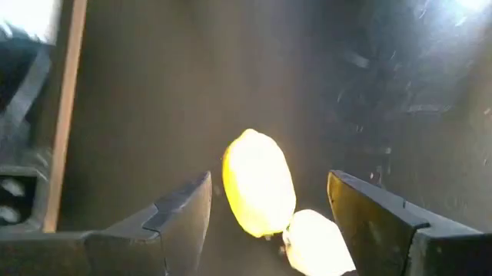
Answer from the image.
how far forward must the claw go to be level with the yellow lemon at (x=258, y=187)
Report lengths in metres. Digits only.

0.033

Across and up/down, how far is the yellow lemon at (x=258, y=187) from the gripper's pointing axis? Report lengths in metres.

0.006 left and 0.023 down

